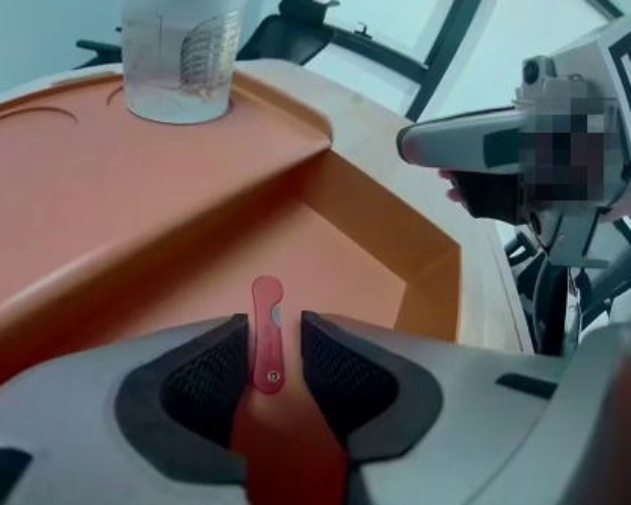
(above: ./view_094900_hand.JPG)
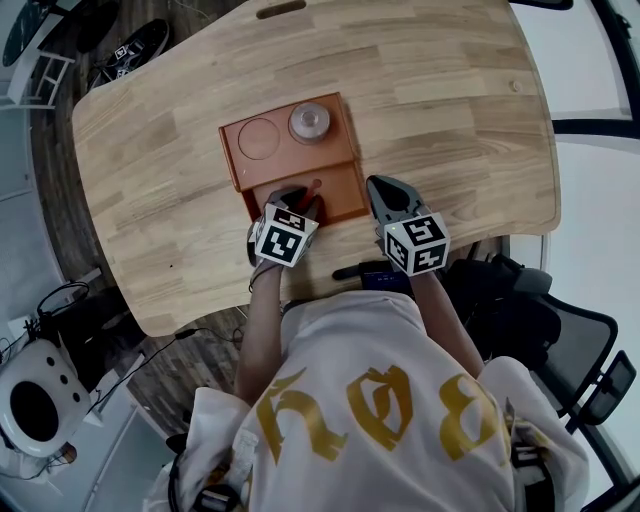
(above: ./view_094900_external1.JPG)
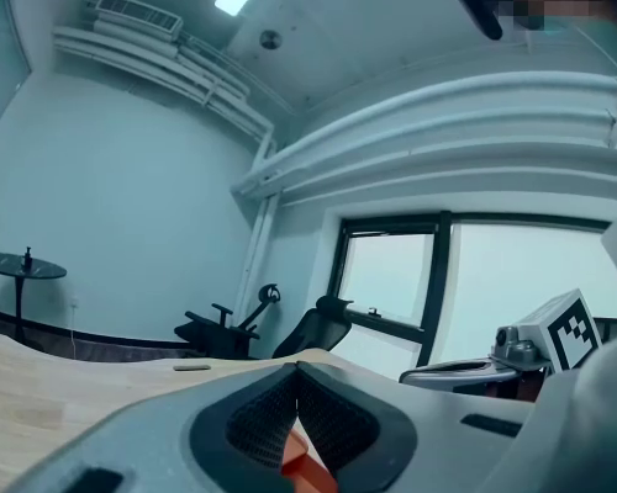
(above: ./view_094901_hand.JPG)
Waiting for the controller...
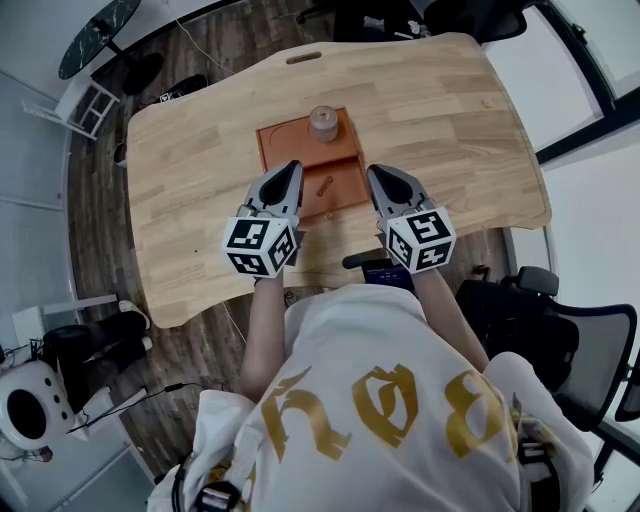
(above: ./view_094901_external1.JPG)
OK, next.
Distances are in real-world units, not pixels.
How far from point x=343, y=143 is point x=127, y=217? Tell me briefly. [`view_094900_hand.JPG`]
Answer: About 31.6 centimetres, straight-line.
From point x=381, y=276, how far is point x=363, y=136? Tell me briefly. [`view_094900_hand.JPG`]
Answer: About 29.3 centimetres.
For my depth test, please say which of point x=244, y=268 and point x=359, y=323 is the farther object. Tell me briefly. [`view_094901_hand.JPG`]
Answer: Point x=244, y=268 is deeper.
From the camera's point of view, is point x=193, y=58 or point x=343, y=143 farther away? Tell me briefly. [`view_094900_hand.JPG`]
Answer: The more distant is point x=343, y=143.
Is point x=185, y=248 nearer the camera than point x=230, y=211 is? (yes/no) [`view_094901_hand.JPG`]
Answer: yes
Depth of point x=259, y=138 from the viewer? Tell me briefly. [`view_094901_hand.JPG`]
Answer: Depth: 207.3 centimetres.
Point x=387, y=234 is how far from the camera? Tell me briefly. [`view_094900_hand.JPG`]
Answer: It's about 16.9 centimetres away.
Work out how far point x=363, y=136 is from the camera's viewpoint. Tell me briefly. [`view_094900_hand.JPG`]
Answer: Somewhere near 36.9 centimetres.
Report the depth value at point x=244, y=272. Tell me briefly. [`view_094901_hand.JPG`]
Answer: It's roughly 186.4 centimetres from the lens.
